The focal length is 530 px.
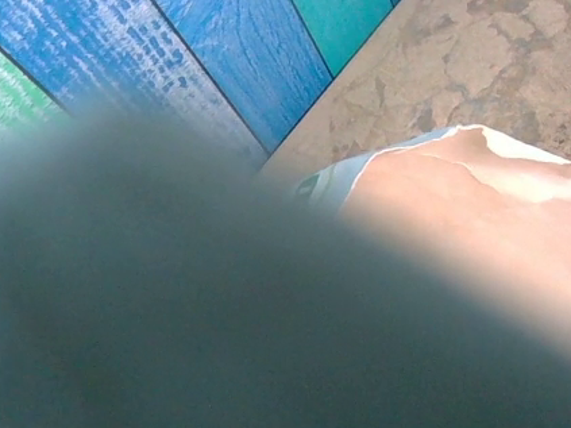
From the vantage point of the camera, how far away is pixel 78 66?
0.333m

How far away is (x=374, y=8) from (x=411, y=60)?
0.082m

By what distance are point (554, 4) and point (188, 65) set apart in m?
0.280

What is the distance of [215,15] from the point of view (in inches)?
15.21

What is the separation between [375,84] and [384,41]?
50mm

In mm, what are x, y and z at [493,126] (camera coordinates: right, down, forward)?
(144, -61, 383)

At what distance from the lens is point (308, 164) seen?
1.416 feet

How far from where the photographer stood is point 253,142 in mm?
460

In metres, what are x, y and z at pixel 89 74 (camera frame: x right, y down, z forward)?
(-0.131, -0.093, 0.339)

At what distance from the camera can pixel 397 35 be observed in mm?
466

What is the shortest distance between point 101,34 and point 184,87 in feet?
0.250

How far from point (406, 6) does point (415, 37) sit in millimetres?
43

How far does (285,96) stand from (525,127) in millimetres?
191

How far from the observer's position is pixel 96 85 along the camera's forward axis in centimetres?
34.6

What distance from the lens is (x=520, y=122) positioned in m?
0.375

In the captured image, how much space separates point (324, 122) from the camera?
17.72 inches

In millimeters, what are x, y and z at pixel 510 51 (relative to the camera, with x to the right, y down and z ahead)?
(167, -121, 408)

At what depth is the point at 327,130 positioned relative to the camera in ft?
1.457
